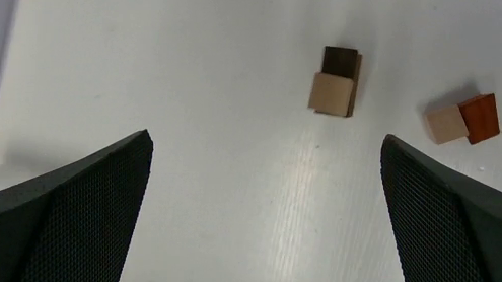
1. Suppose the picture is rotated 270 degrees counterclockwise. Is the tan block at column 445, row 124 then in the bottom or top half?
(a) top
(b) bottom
b
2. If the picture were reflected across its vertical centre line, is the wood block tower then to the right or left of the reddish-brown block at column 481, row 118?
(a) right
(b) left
a
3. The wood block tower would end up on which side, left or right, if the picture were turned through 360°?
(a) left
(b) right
b
